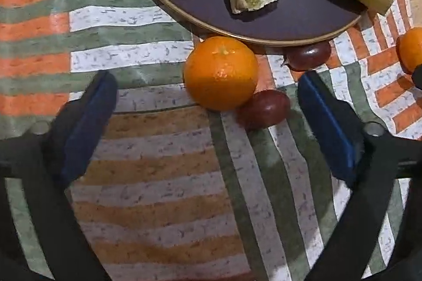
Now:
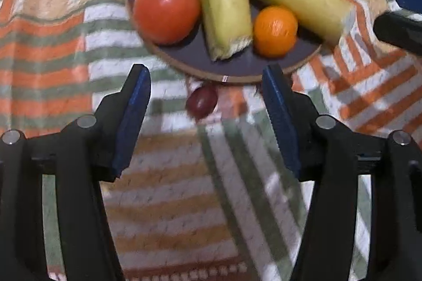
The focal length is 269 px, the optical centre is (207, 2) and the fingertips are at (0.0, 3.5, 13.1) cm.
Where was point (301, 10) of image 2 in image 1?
out of view
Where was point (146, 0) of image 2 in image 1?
out of view
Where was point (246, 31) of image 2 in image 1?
out of view
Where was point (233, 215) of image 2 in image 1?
[248, 222]
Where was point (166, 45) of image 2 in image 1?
out of view
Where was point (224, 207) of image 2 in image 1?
[238, 212]
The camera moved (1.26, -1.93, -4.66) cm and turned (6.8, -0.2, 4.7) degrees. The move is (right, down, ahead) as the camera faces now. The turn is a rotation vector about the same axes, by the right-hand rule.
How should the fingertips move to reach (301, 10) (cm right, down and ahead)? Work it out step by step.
Same point in image 1: out of view, so can't triangulate
Depth by eye ≈ 19.1 cm
Right of the camera ≈ 7.0 cm
Down from the camera ≈ 0.6 cm
From the fingertips = (right, down, depth) − fingertips = (7.0, 0.6, 19.1) − (0.0, 3.5, 13.1) = (7.0, -2.9, 6.0) cm
Between the fingers? no
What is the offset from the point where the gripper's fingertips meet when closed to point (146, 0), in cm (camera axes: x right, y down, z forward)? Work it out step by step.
Same point in image 1: out of view, so can't triangulate
Depth by eye ≈ 17.9 cm
Right of the camera = (x − centre x) × depth ÷ focal length = (146 − 207) × 17.9 ÷ 269 = -4.1 cm
Down from the camera = (y − centre y) × depth ÷ focal length = (0 − 2) × 17.9 ÷ 269 = -0.1 cm
From the fingertips = (right, down, depth) − fingertips = (-4.1, -0.1, 17.9) − (0.0, 3.5, 13.1) = (-4.1, -3.6, 4.8) cm
Between the fingers? no
